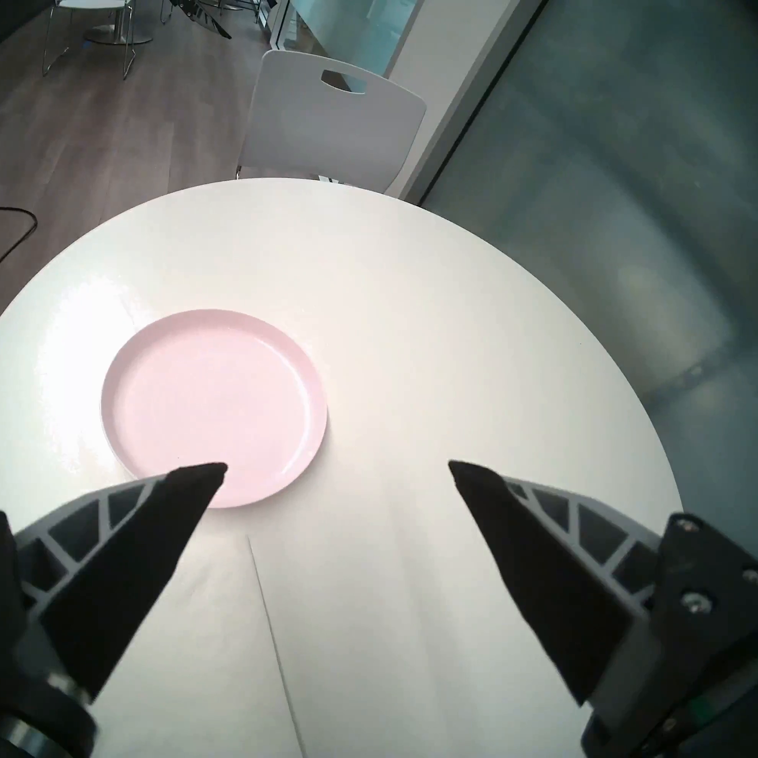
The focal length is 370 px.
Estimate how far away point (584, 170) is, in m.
0.76
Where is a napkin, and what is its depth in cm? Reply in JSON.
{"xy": [219, 635], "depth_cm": 23.2}
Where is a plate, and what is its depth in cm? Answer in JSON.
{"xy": [213, 407], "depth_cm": 32.3}
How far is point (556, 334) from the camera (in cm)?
59.1
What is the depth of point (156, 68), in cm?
227.2
